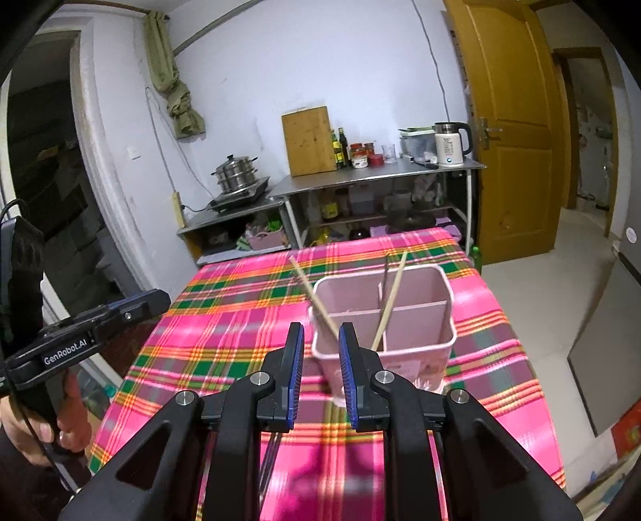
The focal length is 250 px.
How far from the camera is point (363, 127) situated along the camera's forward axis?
4.619ft

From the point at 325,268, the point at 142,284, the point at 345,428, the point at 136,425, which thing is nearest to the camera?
the point at 345,428

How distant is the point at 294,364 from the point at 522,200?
5.827 feet

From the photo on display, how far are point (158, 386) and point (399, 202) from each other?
156.5cm

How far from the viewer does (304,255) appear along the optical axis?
66.1 cm

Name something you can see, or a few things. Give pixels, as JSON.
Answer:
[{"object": "pink divided utensil holder", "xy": [417, 345]}, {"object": "thin dark utensil", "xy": [385, 277]}]

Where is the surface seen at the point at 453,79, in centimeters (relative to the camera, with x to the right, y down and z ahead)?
(90.7, -128.4, 110.8)

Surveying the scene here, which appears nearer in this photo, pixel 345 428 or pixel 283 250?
pixel 345 428

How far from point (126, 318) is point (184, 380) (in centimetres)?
31.2

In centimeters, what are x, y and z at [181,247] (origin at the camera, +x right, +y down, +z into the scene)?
(-89.5, -14.1, 142.3)

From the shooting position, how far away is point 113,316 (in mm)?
121

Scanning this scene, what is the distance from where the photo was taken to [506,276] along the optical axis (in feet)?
4.269

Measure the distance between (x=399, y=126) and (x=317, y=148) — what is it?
1.882 ft

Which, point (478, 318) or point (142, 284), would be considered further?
point (142, 284)

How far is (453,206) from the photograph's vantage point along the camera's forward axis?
140.8cm

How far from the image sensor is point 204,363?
0.403 m

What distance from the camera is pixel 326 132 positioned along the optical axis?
1397mm

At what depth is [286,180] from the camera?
5.057 feet
